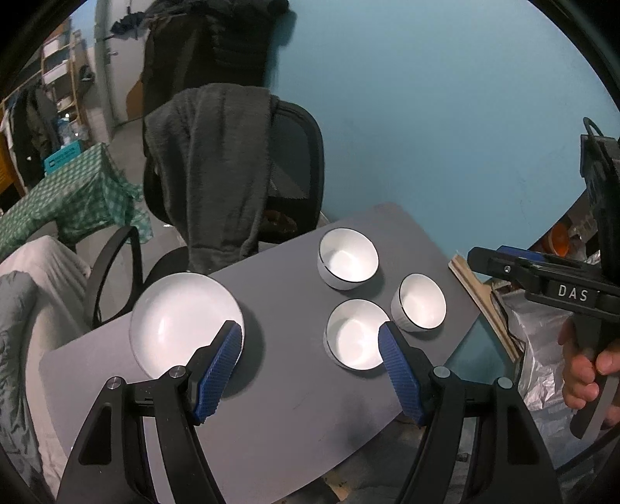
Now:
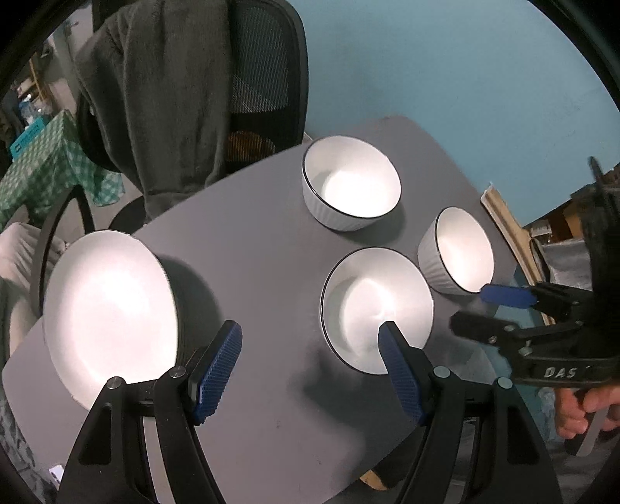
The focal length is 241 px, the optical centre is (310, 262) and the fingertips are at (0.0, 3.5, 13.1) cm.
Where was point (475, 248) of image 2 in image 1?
[434, 301]
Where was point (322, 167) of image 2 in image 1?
[330, 248]
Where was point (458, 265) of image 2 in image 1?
[420, 313]
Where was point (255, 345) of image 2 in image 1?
[279, 357]
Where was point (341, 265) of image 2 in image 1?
[336, 310]
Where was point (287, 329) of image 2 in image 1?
[304, 347]
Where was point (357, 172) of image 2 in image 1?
[351, 251]
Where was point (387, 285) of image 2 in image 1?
[368, 324]
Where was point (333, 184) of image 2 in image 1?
[336, 259]
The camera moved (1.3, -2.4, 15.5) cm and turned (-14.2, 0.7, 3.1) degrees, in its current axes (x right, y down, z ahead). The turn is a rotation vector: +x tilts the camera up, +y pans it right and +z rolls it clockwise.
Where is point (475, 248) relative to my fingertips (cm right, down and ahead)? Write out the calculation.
Match in image 1: (434, 301)
Lens distortion: too large to triangulate
Estimated depth: about 26.4 cm
Right of the camera: about 22.0 cm
Down from the camera: about -1.9 cm
Offset = (right, down, depth) - fingertips = (22.0, -1.9, 26.4) - (0.0, 3.5, 13.1) = (22.0, -5.4, 13.3) cm
Between the fingers? no
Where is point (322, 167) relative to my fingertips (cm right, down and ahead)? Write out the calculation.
Match in image 1: (330, 248)
Lens distortion: too large to triangulate
Estimated depth: about 26.4 cm
Right of the camera: about 1.5 cm
Down from the camera: about -11.0 cm
Offset = (right, down, depth) - fingertips = (1.5, -11.0, 26.4) - (0.0, 3.5, 13.1) = (1.5, -14.5, 13.3) cm
Between the fingers? no
